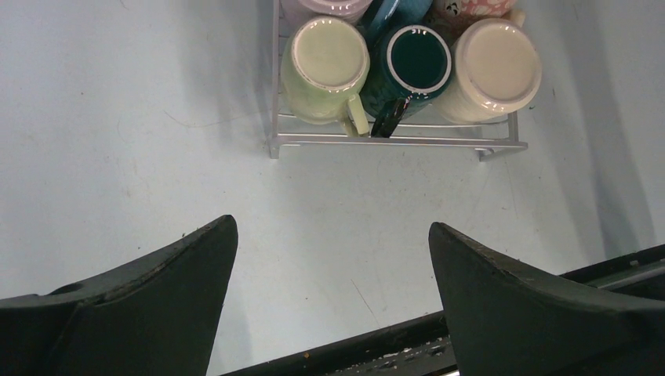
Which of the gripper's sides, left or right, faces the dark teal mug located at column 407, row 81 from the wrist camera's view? right
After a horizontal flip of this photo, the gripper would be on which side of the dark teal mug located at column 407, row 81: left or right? right
